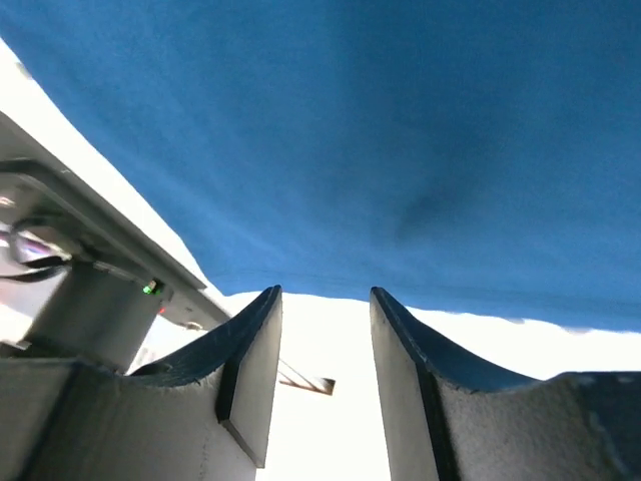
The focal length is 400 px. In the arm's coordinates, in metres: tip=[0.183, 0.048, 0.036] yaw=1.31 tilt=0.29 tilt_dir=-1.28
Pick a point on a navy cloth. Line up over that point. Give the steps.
Navy cloth: at (439, 152)
Going straight down, the gripper lands at: (343, 229)
Gap right in the image ≈ 0.028 m
Gap up in the image ≈ 0.054 m
Image right, in the arm's axes = (cos(yaw), sin(yaw)) = (cos(1.31), sin(1.31)) = (0.258, 0.966)
Image up, in the arm's axes = (-sin(yaw), cos(yaw)) = (-0.966, 0.258)
Move = gap right * image right + gap up * image up = 0.028 * (0.258, 0.966) + 0.054 * (-0.966, 0.258) = (-0.045, 0.041) m
New position = tip + move = (0.183, 0.048) + (-0.045, 0.041) = (0.138, 0.089) m
Distance to move = sqrt((-0.045)^2 + 0.041^2) = 0.061 m
Lined up to begin with (within 0.02 m)? 0.061 >= 0.02, so no
